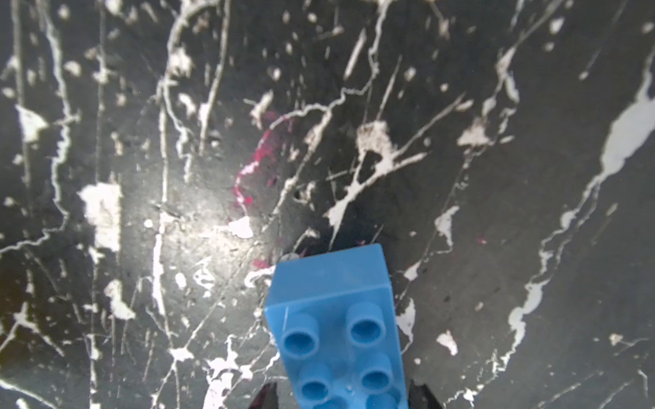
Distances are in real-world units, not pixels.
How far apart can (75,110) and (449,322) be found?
4.67 inches

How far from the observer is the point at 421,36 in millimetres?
71

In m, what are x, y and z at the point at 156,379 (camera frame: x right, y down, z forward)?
(-0.061, 0.059, 0.112)

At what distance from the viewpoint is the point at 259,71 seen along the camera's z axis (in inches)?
2.94

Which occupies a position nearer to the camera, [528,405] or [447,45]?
[447,45]

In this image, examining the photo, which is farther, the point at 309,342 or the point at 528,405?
the point at 528,405

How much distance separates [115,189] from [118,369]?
65mm

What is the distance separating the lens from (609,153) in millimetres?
78

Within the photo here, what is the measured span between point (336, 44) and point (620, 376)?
0.151 metres

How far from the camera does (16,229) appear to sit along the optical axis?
9.1cm

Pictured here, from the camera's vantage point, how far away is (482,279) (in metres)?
0.094

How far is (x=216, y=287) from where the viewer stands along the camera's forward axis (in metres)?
0.097

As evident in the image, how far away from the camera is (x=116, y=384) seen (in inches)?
4.47

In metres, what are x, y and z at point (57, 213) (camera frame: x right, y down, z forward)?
(-0.073, 0.002, 0.089)

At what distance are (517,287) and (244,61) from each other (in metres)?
0.099

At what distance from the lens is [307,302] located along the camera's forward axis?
0.231 feet

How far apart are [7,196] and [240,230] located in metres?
0.060

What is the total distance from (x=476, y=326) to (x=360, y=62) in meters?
0.087

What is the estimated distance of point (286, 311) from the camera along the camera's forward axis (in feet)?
0.233

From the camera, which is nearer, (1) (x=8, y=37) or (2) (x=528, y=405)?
(1) (x=8, y=37)

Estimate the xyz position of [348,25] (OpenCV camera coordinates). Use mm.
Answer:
(5, -37, 71)
